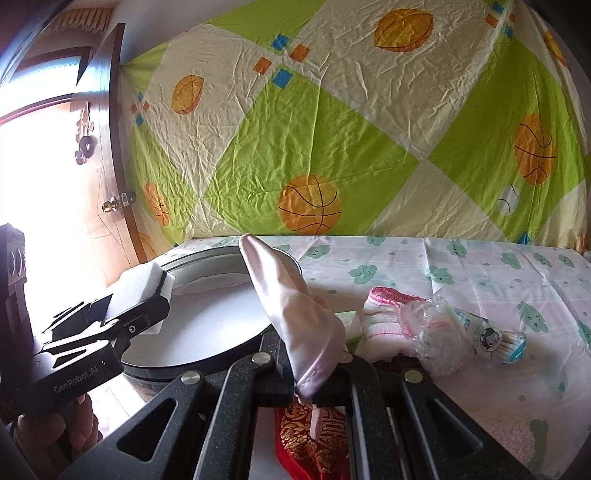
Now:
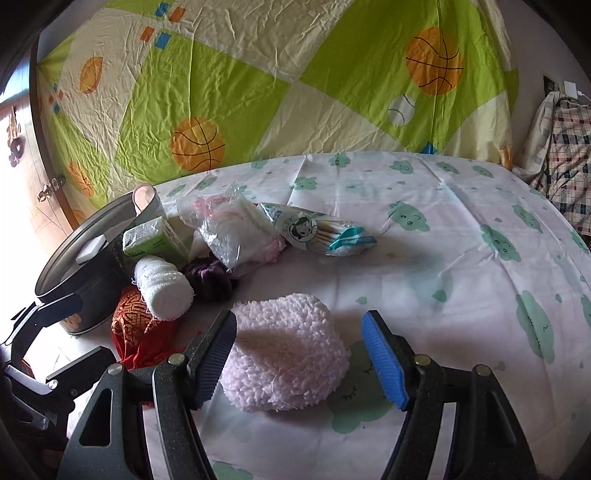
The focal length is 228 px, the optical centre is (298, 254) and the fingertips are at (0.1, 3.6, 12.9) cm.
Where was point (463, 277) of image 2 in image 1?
[571, 369]
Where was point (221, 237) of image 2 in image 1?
[439, 351]
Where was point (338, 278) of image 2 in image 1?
[504, 382]
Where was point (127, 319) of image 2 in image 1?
[323, 443]
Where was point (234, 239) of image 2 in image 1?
[449, 353]
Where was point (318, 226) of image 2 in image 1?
[501, 338]
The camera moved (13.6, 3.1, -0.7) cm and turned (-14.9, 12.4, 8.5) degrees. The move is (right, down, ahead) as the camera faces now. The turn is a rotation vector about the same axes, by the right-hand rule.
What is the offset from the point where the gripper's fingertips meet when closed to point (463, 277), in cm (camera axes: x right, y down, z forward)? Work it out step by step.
Match in image 1: (571, 369)
Lens distortion: too large to triangulate
Estimated depth ≈ 15.7 cm
Right of the camera ≈ 14.2 cm
Down from the camera ≈ 2.0 cm
Offset = (right, down, depth) - fingertips = (14.2, 2.0, 15.7) - (0.1, 3.6, 12.9) = (14.1, -1.6, 2.8) cm
If I closed now, would that point be between the fingertips? no
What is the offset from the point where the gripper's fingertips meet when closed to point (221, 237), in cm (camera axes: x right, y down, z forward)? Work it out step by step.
Match in image 1: (439, 351)
Lens distortion: too large to triangulate
Estimated depth ≈ 16.9 cm
Right of the camera ≈ -5.9 cm
Down from the camera ≈ -1.3 cm
Offset = (right, down, depth) - fingertips = (-5.9, -1.3, 16.9) - (0.1, 3.6, 12.9) = (-6.0, -4.9, 4.0) cm
If I closed now, would that point be between the fingertips? no
